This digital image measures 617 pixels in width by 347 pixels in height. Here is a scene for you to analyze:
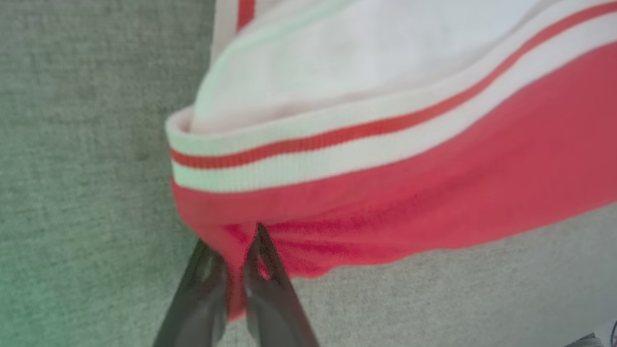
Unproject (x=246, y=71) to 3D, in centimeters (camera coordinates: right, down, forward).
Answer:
(-1.5, -2.4, 8.6)

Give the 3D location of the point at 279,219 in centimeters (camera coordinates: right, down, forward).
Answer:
(-0.8, 1.3, 10.2)

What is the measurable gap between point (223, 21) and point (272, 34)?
0.01m

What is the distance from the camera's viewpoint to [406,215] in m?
0.13

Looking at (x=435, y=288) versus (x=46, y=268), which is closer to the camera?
(x=46, y=268)

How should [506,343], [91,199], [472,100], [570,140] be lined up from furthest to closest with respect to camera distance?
[506,343], [570,140], [472,100], [91,199]

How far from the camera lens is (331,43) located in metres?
0.10

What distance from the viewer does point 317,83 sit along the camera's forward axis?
97 mm

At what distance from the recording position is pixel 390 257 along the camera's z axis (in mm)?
138

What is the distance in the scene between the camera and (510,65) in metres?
0.12

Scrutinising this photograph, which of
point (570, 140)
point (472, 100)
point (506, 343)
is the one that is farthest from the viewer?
point (506, 343)

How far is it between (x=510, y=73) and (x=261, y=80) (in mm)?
77

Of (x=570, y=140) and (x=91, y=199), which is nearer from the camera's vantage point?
(x=91, y=199)

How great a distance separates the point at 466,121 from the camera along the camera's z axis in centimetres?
12.3

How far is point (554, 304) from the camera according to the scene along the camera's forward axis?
23.7cm

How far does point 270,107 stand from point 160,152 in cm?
2.9

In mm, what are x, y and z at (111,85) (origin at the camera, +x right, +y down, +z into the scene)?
(-43, -19, 74)

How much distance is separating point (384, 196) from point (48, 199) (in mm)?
96

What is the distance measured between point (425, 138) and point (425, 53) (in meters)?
0.02

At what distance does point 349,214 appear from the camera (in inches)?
4.78

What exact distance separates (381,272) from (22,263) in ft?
0.40

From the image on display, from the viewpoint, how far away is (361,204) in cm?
12.1

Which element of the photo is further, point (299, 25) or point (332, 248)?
point (332, 248)
